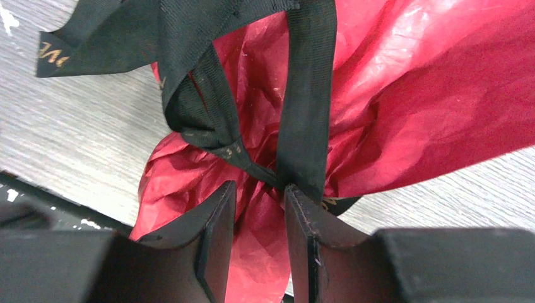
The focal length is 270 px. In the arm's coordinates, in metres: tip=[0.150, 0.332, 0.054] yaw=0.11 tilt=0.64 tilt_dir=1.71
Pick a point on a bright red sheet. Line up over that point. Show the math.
Bright red sheet: at (433, 110)
Spot straight below the gripper: (258, 188)
Error right in the picture ≈ 0.086 m
Error up in the picture ≈ 0.042 m
Picture right, in the arm's axes = (cos(yaw), sin(yaw)) = (cos(0.11), sin(0.11)) = (0.994, 0.110)
Picture up, in the arm's axes = (-sin(yaw), cos(yaw)) = (-0.110, 0.994)
Move = error right × picture right + error up × picture up = 0.086 × (0.994, 0.110) + 0.042 × (-0.110, 0.994) = (0.081, 0.051) m
Goal = tip + move = (0.150, 0.332) + (0.081, 0.051) = (0.231, 0.383) m
Distance to move = √(0.081² + 0.051²) = 0.096 m
Lined up already (within 0.02 m)? 0.096 ≥ 0.02, so no
